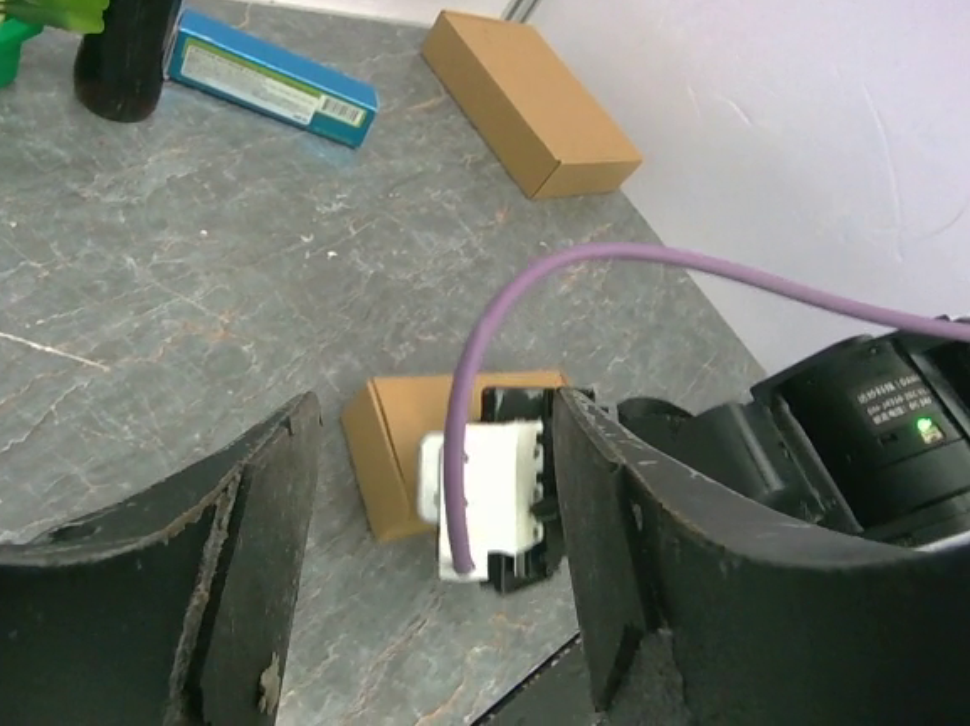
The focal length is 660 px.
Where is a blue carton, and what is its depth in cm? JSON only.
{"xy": [222, 61], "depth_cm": 57.8}
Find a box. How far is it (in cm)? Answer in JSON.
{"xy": [555, 138], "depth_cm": 75.6}
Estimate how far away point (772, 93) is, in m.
0.783
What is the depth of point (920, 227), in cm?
70.3
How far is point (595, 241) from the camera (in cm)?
79.2
